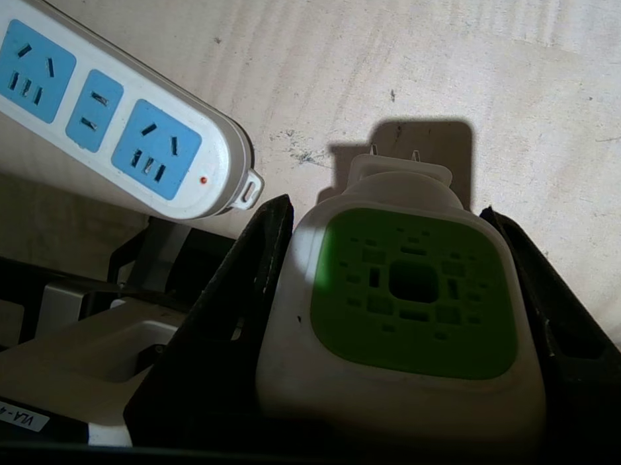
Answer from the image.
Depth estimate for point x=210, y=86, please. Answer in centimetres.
Approximately 22.5 centimetres
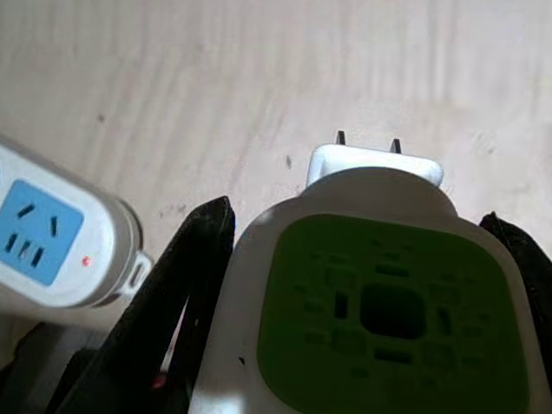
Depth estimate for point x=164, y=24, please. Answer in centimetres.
Approximately 28.3 centimetres
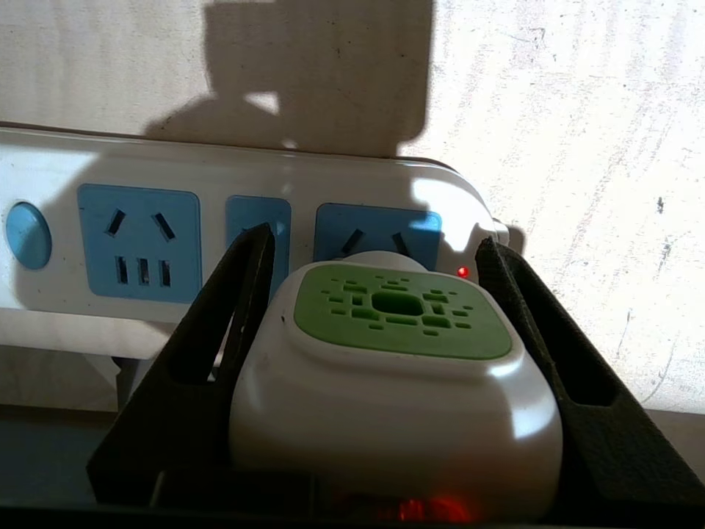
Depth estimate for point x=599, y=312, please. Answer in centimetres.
Approximately 17.4 centimetres
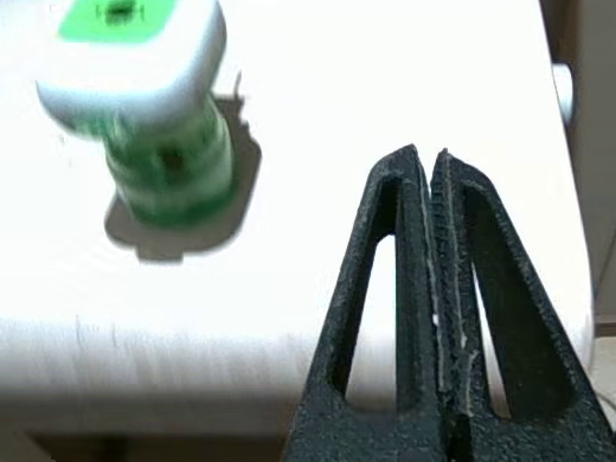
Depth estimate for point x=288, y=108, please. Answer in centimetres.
Approximately 31.6 centimetres
